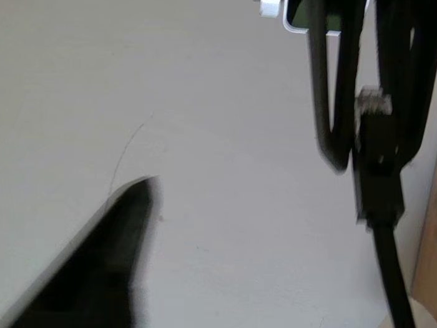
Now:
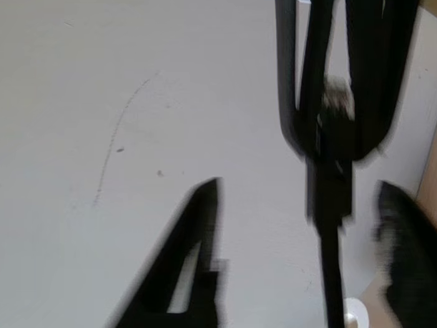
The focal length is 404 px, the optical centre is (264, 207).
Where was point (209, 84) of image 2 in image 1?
[206, 121]
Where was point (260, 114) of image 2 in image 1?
[260, 148]
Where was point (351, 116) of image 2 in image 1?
moved
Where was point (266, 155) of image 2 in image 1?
[269, 190]
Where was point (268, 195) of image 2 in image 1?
[273, 231]
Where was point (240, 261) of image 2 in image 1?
[249, 302]
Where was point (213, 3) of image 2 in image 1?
[206, 40]
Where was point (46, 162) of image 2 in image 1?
[43, 214]
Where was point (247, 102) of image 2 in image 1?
[246, 137]
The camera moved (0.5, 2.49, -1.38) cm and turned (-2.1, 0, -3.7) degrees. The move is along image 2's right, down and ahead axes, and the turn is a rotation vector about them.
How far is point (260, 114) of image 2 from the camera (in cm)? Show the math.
In image 1: (260, 148)
Lens distortion: small
With the camera's turn undone = (260, 148) rotated by (2.1, 0, 3.7) degrees = (264, 133)
Disparity in y = 133 - 114 = 19 px
Pixels from centre = 133 - 207 = -74 px
Depth = (focal length · move down - pixels from centre · move ahead) / disparity = (404 · 2.49 - (-74) · (-1.38)) / 19 = (1005.96 - 102.12) / 19 = 903.84 / 19 = 47.6 cm
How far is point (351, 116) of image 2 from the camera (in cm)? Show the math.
In image 1: it moved, so can't triangulate
Depth by eye ≈ 11.1 cm
